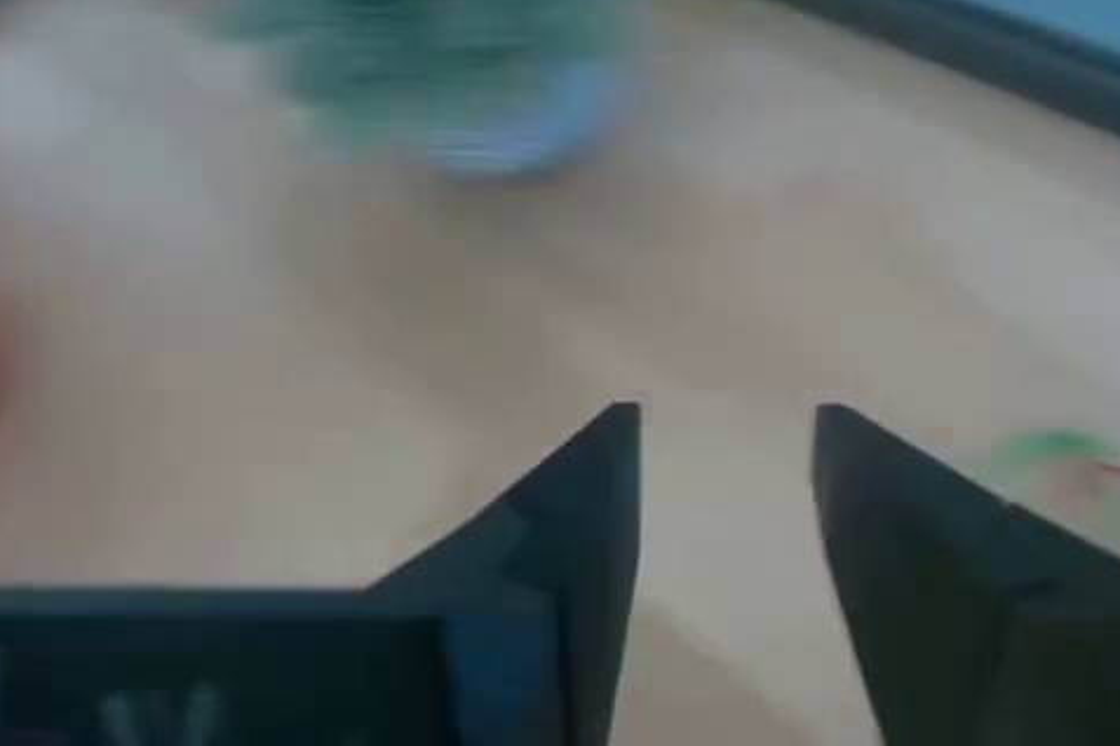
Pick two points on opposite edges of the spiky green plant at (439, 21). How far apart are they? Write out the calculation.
True size: about 12.5 cm
Opposite edges: (235, 21), (618, 21)
Size in pixels = 618 - 235 = 383 px
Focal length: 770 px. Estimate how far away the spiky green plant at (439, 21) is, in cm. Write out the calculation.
Depth = focal length * true size / size in pixels = 770 * 12.5 / 383 = 25.1 cm
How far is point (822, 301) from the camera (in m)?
0.277
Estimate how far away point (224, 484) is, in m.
0.274
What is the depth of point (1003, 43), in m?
0.309
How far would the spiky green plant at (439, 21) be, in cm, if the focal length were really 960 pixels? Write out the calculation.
Depth = focal length * true size / size in pixels = 960 * 12.5 / 383 = 31.3 cm
